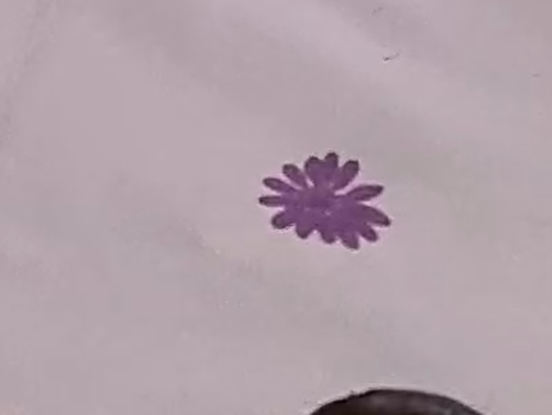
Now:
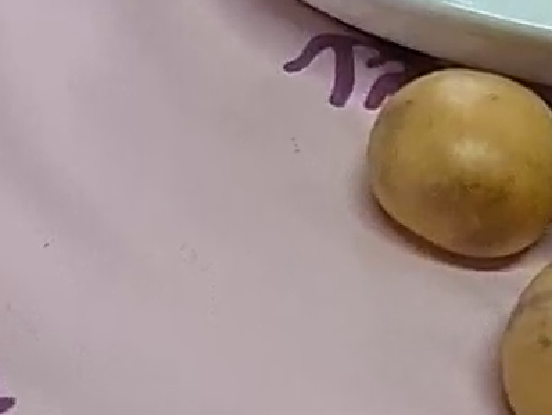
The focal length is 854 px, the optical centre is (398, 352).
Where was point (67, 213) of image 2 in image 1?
[406, 31]
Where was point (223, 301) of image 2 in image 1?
out of view
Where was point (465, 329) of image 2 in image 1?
out of view
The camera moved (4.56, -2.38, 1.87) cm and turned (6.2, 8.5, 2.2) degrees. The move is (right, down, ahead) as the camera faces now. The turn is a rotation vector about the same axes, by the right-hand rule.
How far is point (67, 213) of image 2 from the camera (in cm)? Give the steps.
In image 1: (406, 31)
Lens distortion: too large to triangulate
Depth by eye ~ 18.4 cm
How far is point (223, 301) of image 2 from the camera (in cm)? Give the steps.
In image 1: out of view, so can't triangulate
Depth by eye ~ 17.6 cm
